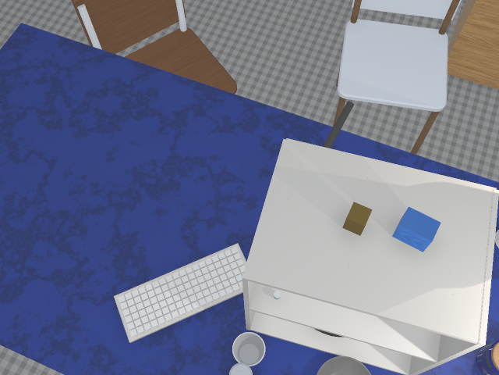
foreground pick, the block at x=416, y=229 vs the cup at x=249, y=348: The block.
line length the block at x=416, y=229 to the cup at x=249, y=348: 61 cm.
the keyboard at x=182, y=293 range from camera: 139 cm.
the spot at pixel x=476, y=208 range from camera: 100 cm.
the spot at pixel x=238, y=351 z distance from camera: 132 cm.
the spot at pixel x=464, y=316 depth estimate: 91 cm.
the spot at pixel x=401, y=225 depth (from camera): 93 cm.
